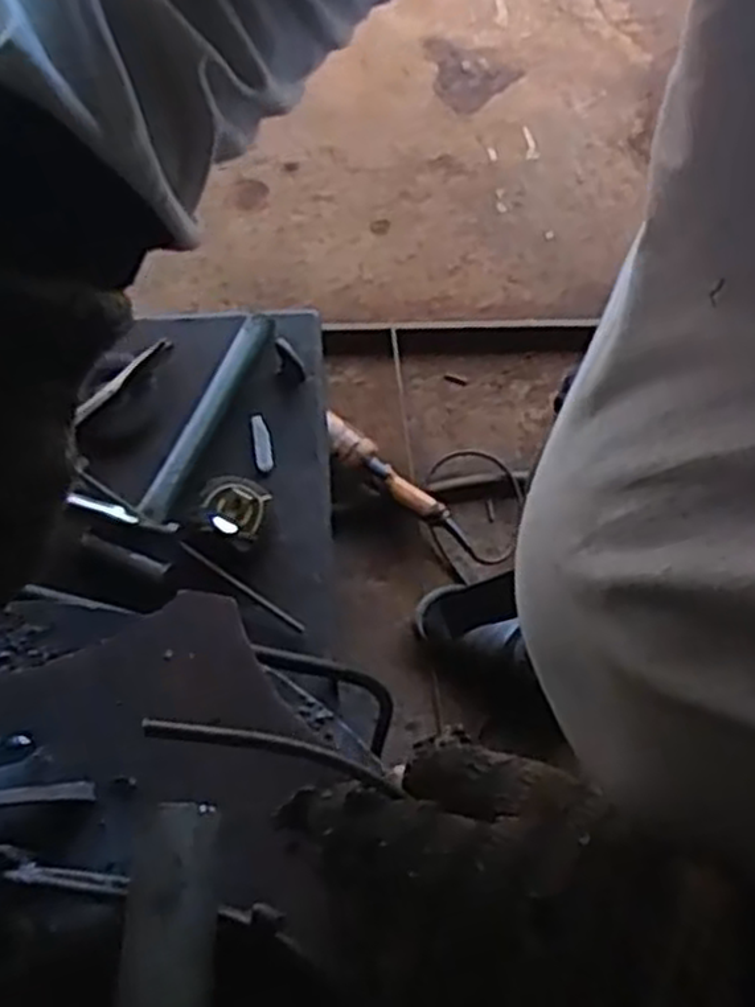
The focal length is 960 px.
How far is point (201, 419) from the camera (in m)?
0.757
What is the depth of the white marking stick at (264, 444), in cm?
78.3
